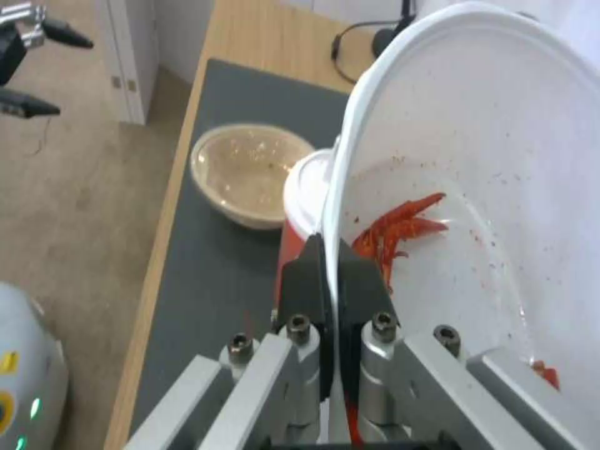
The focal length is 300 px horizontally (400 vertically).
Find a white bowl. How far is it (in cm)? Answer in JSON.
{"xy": [242, 163], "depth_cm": 50.9}
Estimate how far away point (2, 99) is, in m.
0.36
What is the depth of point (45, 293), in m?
1.08
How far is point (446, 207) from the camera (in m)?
0.20
